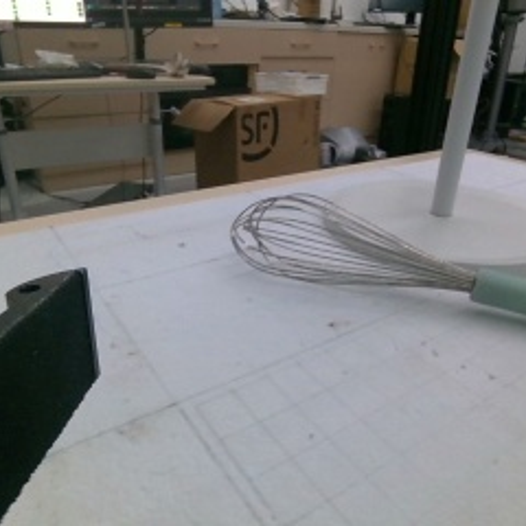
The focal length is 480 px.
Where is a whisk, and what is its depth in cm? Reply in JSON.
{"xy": [299, 237], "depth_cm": 40.8}
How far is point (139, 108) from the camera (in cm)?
251.3
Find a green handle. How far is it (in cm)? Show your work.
Position in the image: (518, 294)
Opposite edges: (510, 310), (520, 276)
Apparent size = sqrt((520 - 510)^2 + (310 - 276)^2) = 35 px
Actual size: about 2.1 cm
Depth = focal length * actual size / apparent size = 480 * 2.1 / 35 = 28.8 cm
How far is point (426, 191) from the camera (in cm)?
48.7
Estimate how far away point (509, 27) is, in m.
3.330
